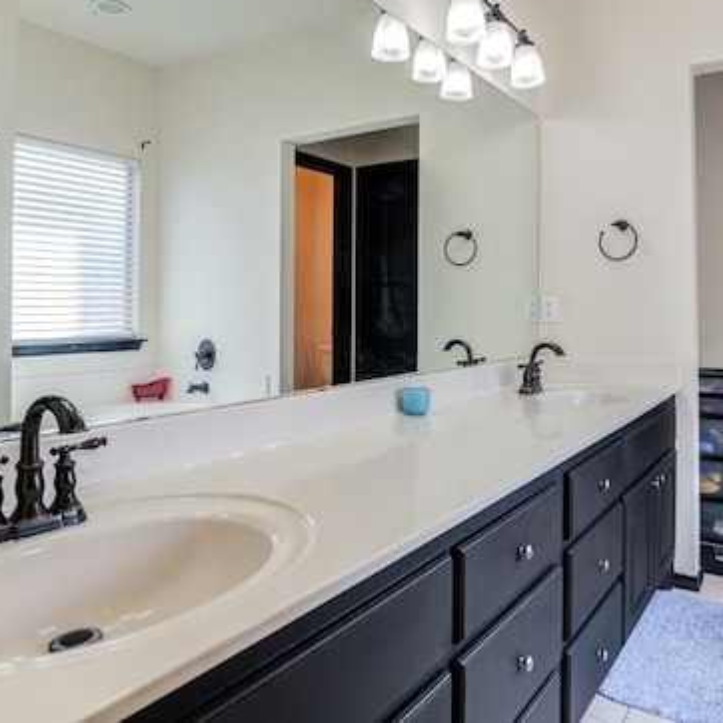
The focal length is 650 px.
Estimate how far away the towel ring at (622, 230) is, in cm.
273.4
